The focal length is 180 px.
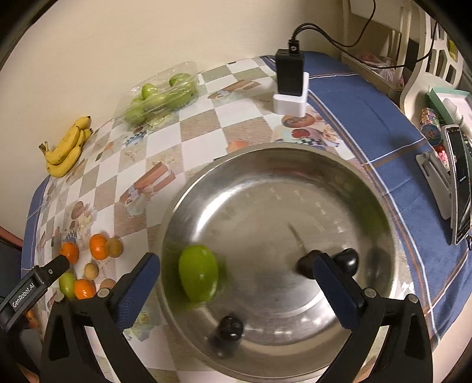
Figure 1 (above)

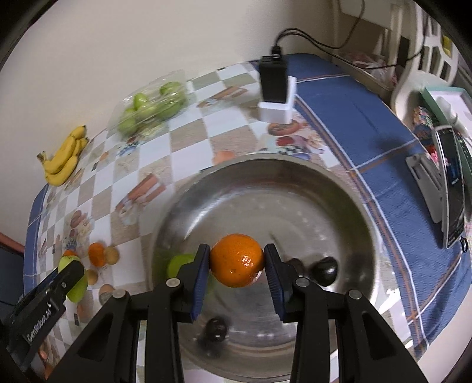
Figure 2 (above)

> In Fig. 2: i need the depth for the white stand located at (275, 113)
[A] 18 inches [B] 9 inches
[B] 9 inches
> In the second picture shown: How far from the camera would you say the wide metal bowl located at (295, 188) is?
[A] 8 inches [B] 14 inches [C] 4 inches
[A] 8 inches
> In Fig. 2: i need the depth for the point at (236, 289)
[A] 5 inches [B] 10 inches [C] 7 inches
[C] 7 inches
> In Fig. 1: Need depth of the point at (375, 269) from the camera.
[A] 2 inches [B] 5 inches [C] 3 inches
[B] 5 inches
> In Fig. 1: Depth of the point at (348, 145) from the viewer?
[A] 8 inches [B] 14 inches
[A] 8 inches
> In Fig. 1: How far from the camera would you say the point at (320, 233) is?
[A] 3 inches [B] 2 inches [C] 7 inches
[C] 7 inches
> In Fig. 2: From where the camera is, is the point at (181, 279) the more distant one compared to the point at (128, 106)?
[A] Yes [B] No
[B] No
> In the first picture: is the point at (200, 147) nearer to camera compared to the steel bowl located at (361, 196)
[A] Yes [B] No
[B] No
